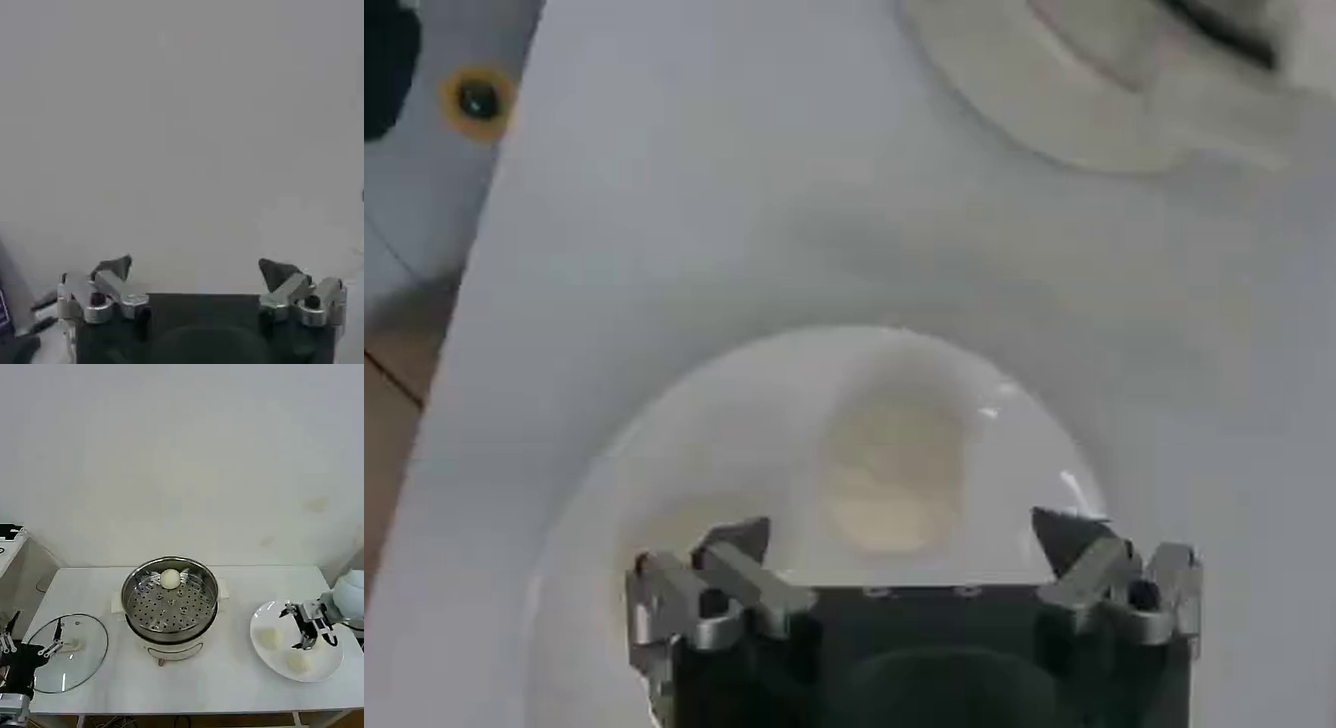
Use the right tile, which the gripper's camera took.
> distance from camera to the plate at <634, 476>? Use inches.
11.9 inches
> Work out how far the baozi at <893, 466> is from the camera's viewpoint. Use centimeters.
34.6 centimeters
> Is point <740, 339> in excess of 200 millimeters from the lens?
yep
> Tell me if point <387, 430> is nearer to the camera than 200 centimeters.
yep
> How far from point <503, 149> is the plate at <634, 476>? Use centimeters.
16.9 centimeters
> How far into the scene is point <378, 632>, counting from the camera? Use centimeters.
28.8 centimeters
